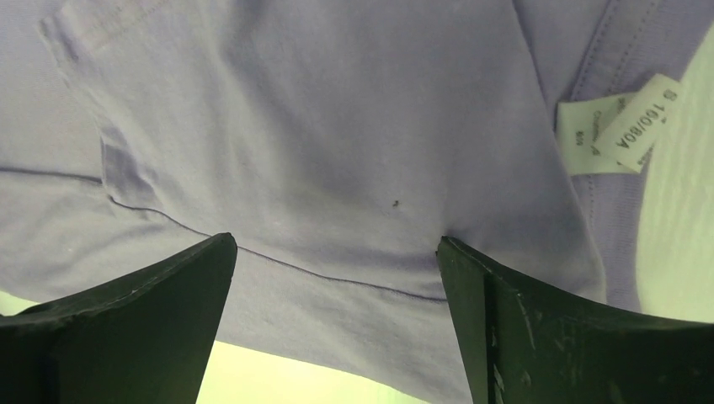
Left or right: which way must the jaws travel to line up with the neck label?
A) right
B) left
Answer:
A) right
